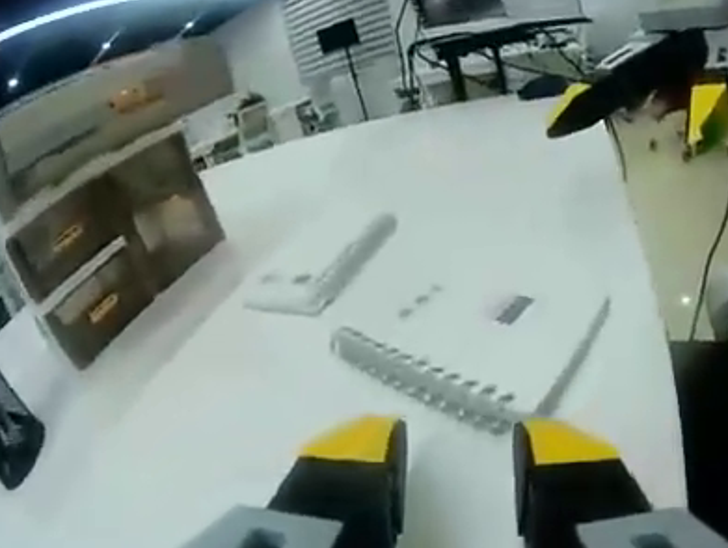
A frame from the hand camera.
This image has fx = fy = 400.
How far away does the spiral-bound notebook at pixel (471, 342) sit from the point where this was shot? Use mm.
165 millimetres
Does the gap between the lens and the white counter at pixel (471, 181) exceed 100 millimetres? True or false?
true
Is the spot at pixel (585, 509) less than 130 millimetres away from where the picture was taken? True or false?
true
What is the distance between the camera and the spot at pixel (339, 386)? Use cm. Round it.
19 centimetres
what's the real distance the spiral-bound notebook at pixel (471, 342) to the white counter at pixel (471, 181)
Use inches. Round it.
9 inches
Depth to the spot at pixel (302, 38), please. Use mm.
4698 millimetres
